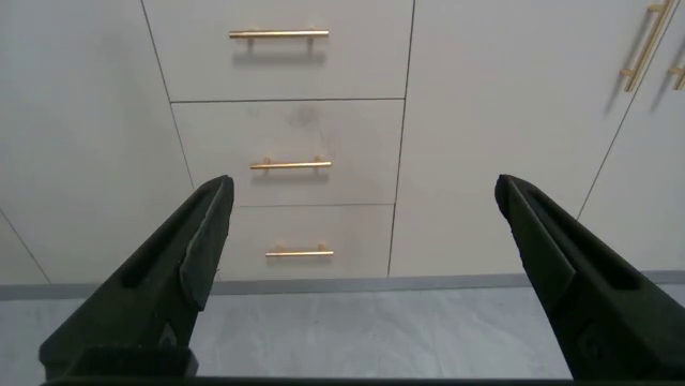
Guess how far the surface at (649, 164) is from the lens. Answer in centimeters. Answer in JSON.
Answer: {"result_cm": 72.0}
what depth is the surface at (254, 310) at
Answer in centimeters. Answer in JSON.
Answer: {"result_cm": 87.0}
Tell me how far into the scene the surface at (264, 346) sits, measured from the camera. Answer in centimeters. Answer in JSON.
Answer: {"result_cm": 81.0}
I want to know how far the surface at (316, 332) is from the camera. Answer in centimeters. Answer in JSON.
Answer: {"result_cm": 83.0}
